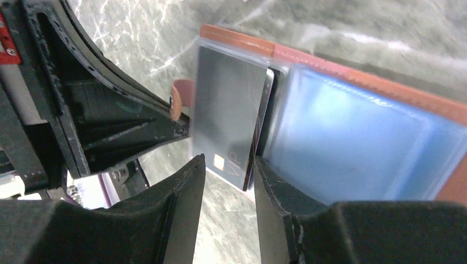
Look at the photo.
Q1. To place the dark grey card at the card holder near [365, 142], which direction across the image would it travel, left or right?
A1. Right.

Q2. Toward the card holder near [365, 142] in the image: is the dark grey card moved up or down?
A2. Down.

